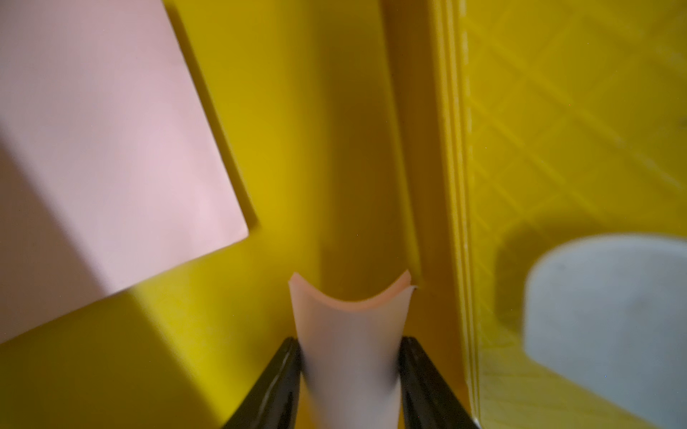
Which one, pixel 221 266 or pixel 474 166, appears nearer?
pixel 474 166

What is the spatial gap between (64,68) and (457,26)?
0.345 feet

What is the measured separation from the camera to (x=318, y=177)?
12.1 centimetres

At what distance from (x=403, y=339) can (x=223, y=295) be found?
7.6 cm

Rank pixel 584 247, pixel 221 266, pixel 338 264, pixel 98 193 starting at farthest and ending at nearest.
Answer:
pixel 338 264, pixel 221 266, pixel 98 193, pixel 584 247

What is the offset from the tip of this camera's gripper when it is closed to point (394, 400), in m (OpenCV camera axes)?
(0.019, 0.019, 0.001)

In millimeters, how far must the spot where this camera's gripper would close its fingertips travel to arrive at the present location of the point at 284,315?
43

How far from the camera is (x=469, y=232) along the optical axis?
0.224ft

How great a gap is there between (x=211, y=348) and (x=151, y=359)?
0.068 ft

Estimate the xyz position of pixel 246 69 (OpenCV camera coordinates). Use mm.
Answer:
(-38, -52, 94)

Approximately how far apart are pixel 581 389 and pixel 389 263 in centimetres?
10.7

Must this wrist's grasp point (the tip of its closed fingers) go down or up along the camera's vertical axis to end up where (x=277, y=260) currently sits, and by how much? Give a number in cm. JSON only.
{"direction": "up", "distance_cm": 2.9}

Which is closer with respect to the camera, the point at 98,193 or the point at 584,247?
the point at 584,247

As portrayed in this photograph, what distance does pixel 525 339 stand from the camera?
62 millimetres

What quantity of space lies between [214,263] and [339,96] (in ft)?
0.30

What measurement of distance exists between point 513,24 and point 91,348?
0.14m

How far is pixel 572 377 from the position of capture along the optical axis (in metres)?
0.06

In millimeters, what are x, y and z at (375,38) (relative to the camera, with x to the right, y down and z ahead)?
(16, -86, 127)

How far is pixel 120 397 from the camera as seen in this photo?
3.48 inches

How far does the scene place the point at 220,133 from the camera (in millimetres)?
93

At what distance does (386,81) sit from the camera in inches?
5.38

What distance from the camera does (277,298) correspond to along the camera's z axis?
0.392 feet

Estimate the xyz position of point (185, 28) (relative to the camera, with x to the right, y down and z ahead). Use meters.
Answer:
(-0.054, -0.058, 0.081)

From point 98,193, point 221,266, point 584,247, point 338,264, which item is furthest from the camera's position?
point 338,264

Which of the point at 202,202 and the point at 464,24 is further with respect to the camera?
the point at 202,202

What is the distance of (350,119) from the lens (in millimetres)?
126

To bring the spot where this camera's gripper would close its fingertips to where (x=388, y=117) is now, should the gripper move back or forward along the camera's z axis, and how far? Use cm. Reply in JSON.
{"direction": "forward", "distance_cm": 4.7}
